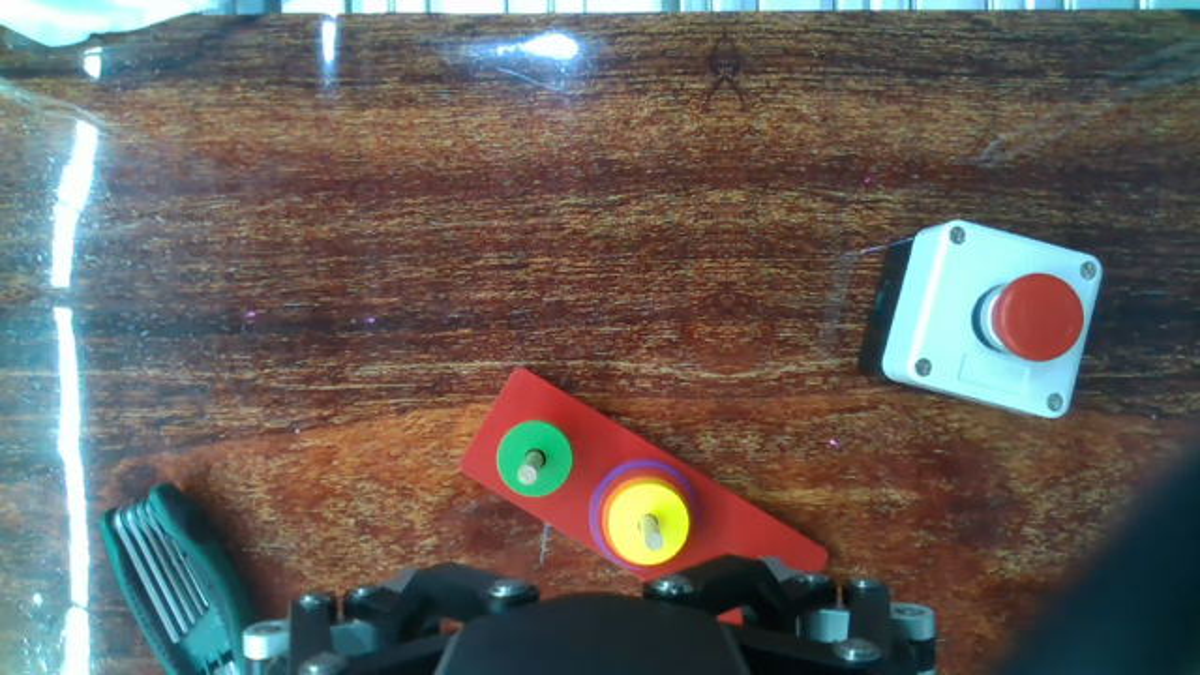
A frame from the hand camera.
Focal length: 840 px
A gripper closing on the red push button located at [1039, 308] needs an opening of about 34 mm.
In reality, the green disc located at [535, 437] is 32 mm wide.
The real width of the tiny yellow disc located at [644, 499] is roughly 38 mm.
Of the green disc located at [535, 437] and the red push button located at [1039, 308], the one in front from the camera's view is the red push button.
